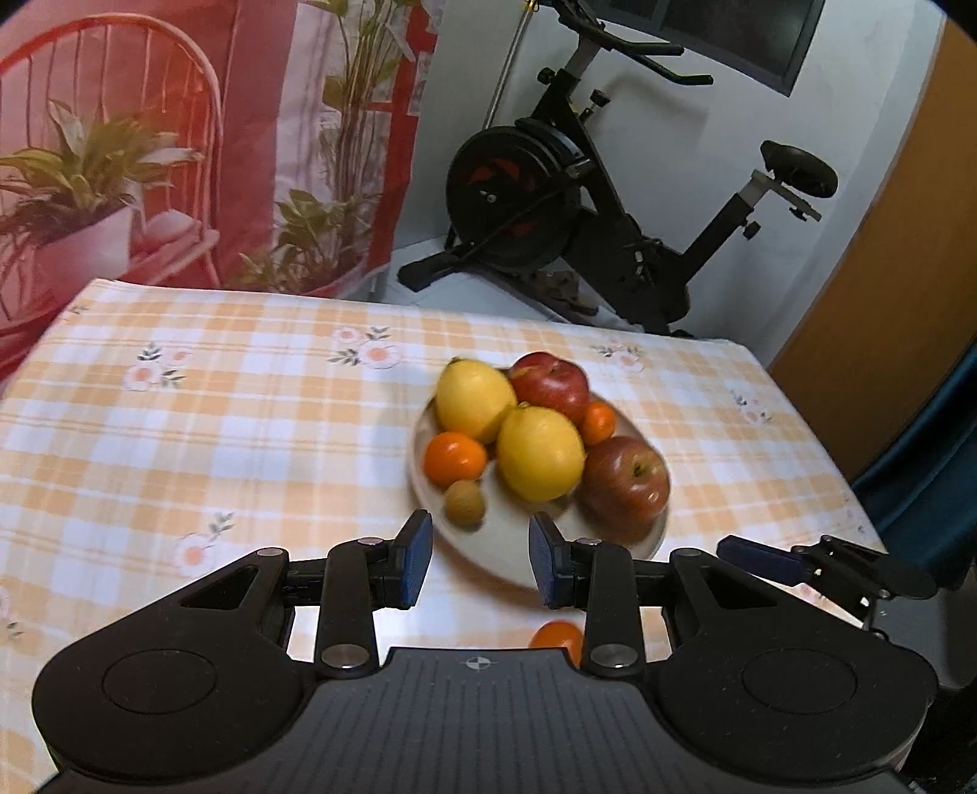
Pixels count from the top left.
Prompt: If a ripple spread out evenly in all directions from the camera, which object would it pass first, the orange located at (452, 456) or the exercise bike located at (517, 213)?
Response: The orange.

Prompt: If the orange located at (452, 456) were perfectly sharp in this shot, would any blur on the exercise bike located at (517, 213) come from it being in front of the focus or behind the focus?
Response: Behind the focus.

